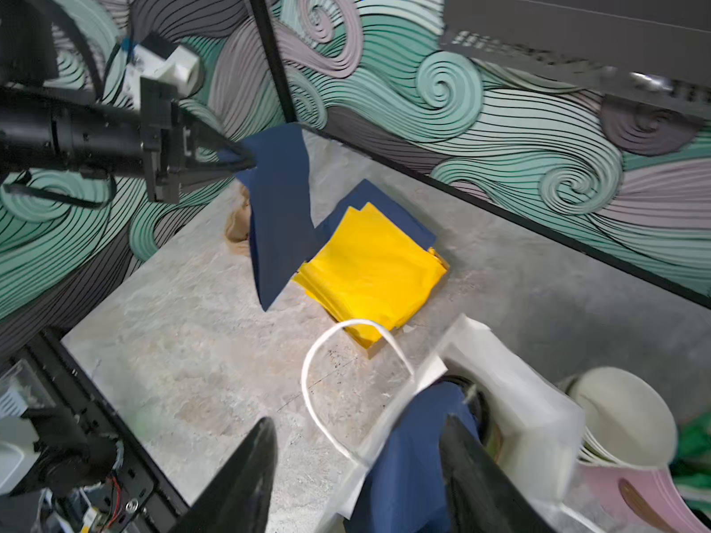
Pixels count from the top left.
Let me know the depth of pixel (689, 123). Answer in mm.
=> 402mm.
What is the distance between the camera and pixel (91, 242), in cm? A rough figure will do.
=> 61cm.
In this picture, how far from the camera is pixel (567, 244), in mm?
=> 614mm.
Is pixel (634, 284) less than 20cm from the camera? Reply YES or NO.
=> NO.
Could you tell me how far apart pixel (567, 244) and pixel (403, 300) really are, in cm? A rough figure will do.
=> 37cm.
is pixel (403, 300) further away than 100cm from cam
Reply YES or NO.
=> NO.
